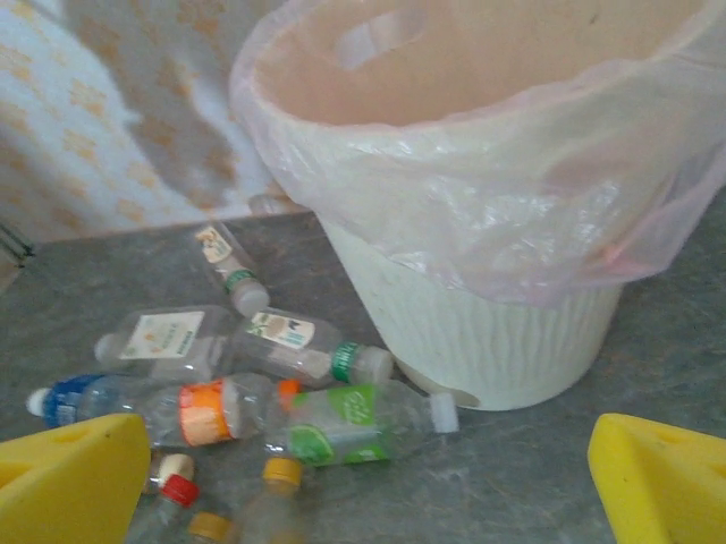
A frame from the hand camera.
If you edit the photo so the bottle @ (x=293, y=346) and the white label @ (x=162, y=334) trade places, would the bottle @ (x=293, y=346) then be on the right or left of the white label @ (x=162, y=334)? Left.
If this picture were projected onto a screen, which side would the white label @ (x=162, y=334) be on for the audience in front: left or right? Left.
